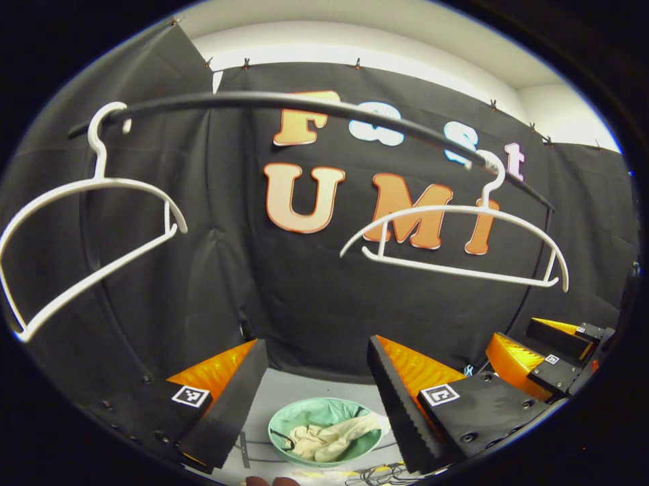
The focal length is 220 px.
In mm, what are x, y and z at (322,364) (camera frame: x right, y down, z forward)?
(-4, 825, 1109)

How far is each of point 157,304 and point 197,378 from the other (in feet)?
2.444

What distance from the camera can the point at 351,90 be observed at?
0.752 metres

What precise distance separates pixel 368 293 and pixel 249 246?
614mm

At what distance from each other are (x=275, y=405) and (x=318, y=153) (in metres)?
1.456

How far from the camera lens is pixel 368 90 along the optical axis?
74.5cm

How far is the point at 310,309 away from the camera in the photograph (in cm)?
100.6

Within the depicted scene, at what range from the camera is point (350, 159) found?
0.820 metres

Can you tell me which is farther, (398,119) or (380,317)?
(380,317)

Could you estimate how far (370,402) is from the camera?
0.951 metres

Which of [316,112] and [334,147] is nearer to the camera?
[316,112]

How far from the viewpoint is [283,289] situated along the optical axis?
3.227 feet

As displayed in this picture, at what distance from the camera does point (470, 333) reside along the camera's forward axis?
0.948 meters

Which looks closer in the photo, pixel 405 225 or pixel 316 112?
pixel 316 112

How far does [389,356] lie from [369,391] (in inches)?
54.19

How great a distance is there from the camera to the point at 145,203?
50.4 cm

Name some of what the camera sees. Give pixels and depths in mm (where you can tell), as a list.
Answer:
- laundry hamper [289, 422]
- clothes [330, 439]
- rail [289, 103]: 142 mm
- grey floor [297, 391]: 977 mm

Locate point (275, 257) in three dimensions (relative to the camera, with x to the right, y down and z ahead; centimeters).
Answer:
(-22.0, 7.4, 95.2)
